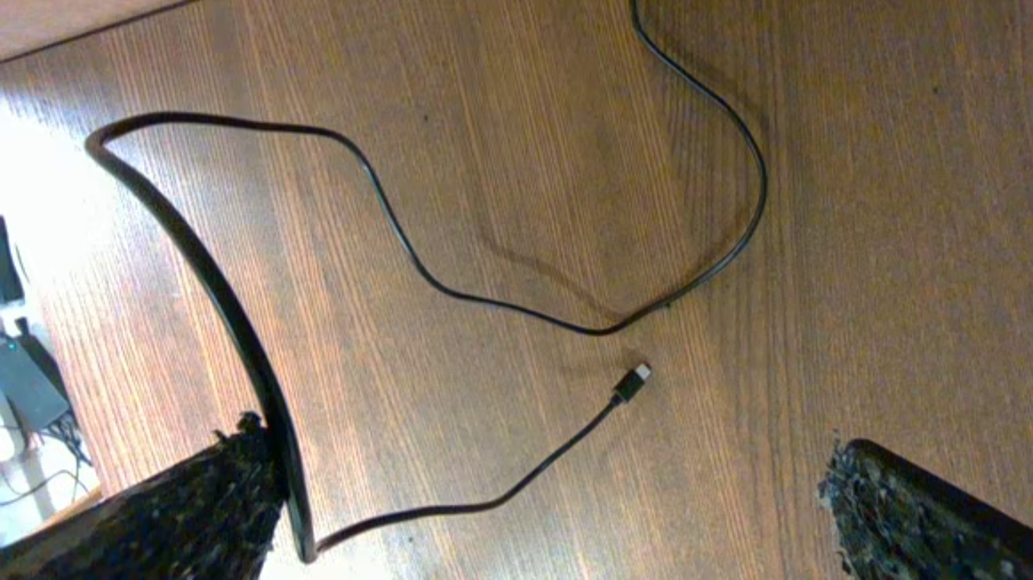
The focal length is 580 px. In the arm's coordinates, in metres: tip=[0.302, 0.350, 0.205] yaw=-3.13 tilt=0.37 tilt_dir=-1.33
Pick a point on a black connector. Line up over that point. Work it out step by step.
Black connector: at (634, 378)
Going straight down, the gripper lands at: (604, 286)
Gap right in the picture ≈ 0.017 m
Gap up in the picture ≈ -0.048 m
Picture right, in the arm's axes = (cos(yaw), sin(yaw)) = (cos(-3.13), sin(-3.13)) = (-1.000, -0.012)
Picture up, in the arm's axes = (-sin(yaw), cos(yaw)) = (0.012, -1.000)
Move = gap right · picture right + gap up · picture up = 0.017 · (-1.000, -0.012) + (-0.048) · (0.012, -1.000) = (-0.018, 0.048) m
Target = tip + move = (0.302, 0.350) + (-0.018, 0.048) = (0.284, 0.398) m
Distance to move = √((-0.018)² + 0.048²) = 0.051 m
Lined up before the move (within 0.02 m)? 0.051 ≥ 0.02, so no
